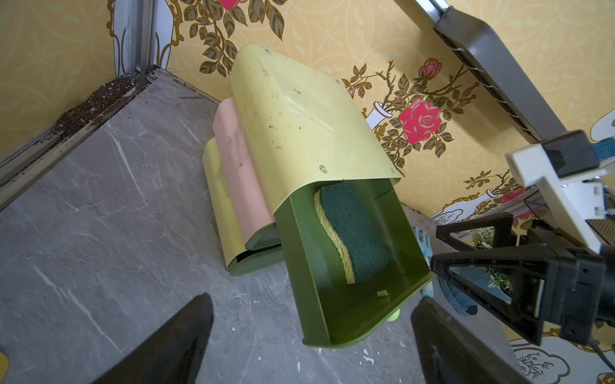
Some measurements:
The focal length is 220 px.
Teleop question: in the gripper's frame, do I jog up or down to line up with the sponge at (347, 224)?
down

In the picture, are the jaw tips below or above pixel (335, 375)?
above

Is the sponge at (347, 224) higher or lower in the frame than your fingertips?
higher

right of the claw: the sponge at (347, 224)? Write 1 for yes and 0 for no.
1

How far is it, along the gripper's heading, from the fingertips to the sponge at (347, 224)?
14.8 cm

